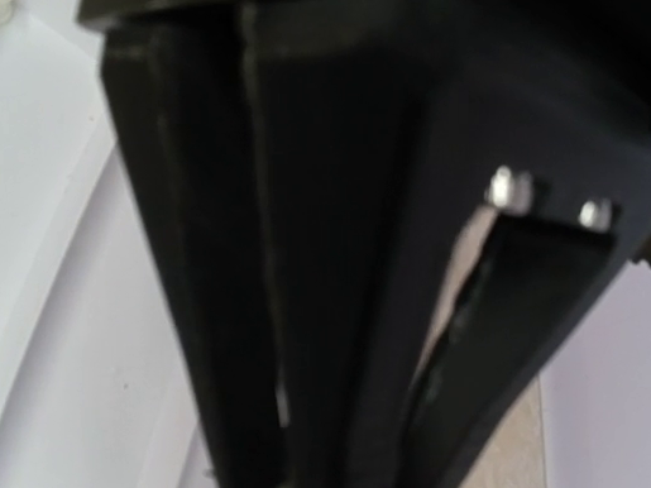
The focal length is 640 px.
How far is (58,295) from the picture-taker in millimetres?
262

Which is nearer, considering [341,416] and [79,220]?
[341,416]

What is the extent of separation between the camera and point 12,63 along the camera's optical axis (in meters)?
0.26

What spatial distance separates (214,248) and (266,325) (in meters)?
0.01

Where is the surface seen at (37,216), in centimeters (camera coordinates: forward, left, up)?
(26.0, 12.2, 1.2)

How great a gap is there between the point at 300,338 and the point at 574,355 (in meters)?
0.55

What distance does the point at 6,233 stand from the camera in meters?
0.25

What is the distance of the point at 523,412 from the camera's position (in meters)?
0.51

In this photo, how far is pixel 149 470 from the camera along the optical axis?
277mm

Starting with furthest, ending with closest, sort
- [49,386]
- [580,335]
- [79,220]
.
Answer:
[580,335] > [79,220] > [49,386]

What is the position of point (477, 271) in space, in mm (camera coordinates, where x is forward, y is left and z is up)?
(94, -22, -4)

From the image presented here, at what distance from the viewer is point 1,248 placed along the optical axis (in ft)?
0.81

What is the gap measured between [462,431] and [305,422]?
30mm

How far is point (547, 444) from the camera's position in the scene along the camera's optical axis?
56.5 cm

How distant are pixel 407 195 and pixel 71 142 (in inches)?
10.24

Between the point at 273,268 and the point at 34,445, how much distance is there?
0.23 m

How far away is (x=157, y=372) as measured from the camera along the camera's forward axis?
28.9cm

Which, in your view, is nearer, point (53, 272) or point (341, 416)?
point (341, 416)

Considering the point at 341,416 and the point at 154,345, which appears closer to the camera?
the point at 341,416

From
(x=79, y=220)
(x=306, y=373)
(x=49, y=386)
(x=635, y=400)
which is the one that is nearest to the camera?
(x=306, y=373)

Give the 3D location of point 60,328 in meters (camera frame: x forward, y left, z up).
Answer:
(0.260, 0.112, -0.035)

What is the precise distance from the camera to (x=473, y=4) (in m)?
0.04
